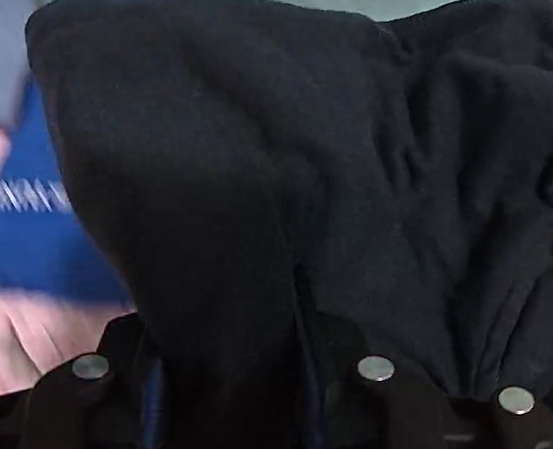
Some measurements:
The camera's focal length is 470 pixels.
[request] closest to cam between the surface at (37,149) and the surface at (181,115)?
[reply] The surface at (181,115) is in front.
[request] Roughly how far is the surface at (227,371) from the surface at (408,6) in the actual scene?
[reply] roughly 43.1 cm
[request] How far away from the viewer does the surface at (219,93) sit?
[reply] About 10.3 cm.
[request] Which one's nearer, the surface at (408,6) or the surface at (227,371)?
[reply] The surface at (227,371) is closer to the camera.
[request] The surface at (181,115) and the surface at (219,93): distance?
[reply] Looks like 1.1 cm.
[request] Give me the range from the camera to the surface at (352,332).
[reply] 9.1 cm.
